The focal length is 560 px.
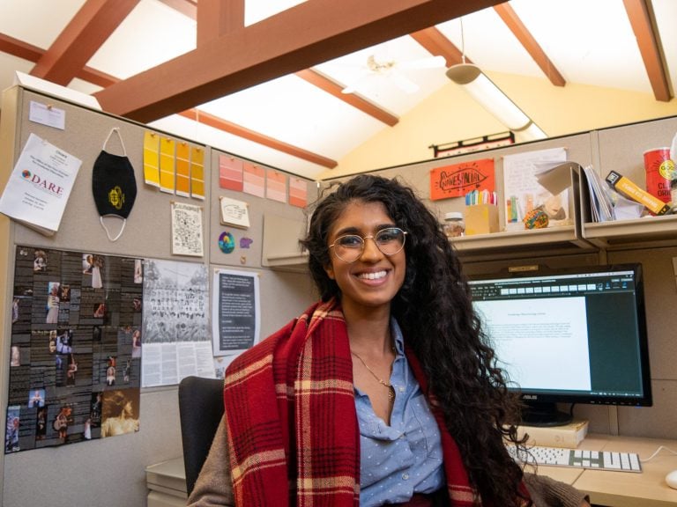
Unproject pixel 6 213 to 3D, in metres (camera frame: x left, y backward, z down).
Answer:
(0.74, -1.25, -0.09)

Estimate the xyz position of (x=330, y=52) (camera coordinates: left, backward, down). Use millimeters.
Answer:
(35, -2342, -839)

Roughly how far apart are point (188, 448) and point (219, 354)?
70 centimetres

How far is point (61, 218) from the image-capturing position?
4.43 ft

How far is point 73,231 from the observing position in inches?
54.6

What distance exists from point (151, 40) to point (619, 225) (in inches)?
170

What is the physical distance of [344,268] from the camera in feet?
3.75

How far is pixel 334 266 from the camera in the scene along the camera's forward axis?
117cm

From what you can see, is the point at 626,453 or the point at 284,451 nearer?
the point at 284,451

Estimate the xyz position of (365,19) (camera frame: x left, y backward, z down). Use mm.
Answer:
(-101, -2107, -878)

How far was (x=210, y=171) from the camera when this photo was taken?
5.80ft

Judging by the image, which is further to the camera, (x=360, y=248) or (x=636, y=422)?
(x=636, y=422)

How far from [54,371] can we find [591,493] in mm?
1193

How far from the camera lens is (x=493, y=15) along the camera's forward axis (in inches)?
197

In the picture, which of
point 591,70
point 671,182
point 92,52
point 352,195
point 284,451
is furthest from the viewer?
point 591,70

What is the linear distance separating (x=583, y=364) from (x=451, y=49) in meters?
5.11

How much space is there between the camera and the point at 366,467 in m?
1.02

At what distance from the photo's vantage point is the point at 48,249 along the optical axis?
1.33 meters

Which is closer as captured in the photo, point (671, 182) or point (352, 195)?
point (352, 195)

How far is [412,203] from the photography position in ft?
4.00

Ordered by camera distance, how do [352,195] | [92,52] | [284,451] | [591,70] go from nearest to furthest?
1. [284,451]
2. [352,195]
3. [92,52]
4. [591,70]

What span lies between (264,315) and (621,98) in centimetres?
527

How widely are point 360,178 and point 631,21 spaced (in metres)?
3.82
